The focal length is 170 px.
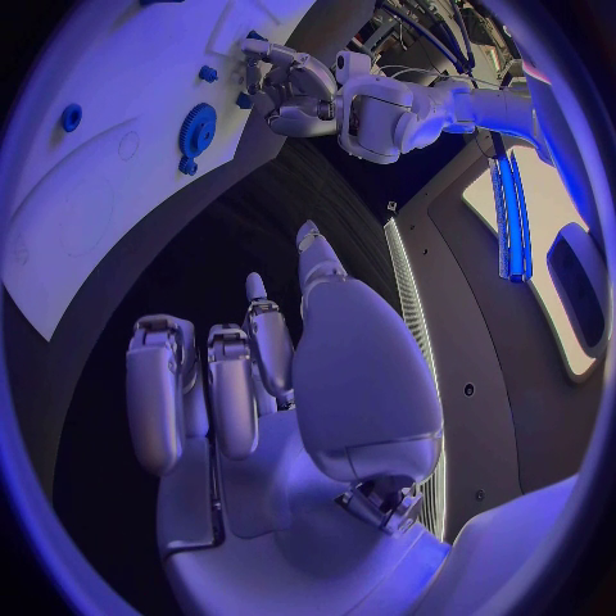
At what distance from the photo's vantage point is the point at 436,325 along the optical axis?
1.28m

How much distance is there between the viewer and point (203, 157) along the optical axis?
0.21 metres

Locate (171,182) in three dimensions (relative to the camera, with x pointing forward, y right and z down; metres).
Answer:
(0.174, -0.183, -0.139)

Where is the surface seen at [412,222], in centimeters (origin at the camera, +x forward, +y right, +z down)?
(198.2, 150.2, -93.4)

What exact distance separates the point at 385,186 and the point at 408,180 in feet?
1.28

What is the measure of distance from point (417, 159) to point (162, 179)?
2.97 meters

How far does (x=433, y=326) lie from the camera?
1305 mm

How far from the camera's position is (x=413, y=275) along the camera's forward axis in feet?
5.56

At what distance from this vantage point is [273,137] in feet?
1.53

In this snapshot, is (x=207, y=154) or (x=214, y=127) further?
(x=207, y=154)

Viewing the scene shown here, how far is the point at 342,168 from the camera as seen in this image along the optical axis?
209.0cm

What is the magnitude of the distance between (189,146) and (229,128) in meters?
0.11

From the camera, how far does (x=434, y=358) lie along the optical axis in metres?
1.19

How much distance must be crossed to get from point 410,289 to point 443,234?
0.70 metres

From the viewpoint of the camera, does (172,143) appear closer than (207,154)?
Yes

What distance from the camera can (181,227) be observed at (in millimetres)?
289

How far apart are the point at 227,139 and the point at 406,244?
2302mm

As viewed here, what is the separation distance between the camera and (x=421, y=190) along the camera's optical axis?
2035mm

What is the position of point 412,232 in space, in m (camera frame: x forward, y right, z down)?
(1.932, 1.446, -0.790)

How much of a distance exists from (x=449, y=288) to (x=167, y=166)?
193.2 cm
